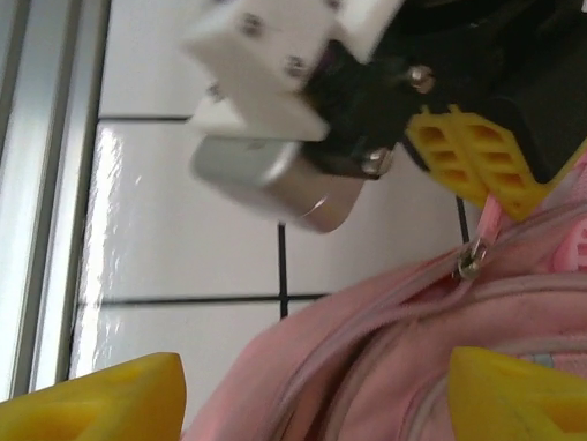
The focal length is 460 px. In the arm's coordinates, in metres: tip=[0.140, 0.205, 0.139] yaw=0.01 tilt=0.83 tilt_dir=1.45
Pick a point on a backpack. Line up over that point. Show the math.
Backpack: pixel (333, 395)
Where the gripper would land: (286, 377)
Error right in the picture ≈ 0.020 m
Error up in the picture ≈ -0.006 m
Picture right, in the arm's axes = (cos(yaw), sin(yaw)) = (cos(0.01), sin(0.01)) = (1.000, 0.010)
Picture up, in the arm's axes = (-sin(yaw), cos(yaw)) = (-0.010, 1.000)
Move = error right × picture right + error up × picture up = 0.020 × (1.000, 0.010) + (-0.006) × (-0.010, 1.000) = (0.020, -0.006) m
New position = tip + move = (0.140, 0.205) + (0.020, -0.006) = (0.160, 0.199) m
Distance to move = √(0.020² + (-0.006)²) = 0.021 m
Lined up before the move (within 0.02 m)? 0.021 ≥ 0.02, so no
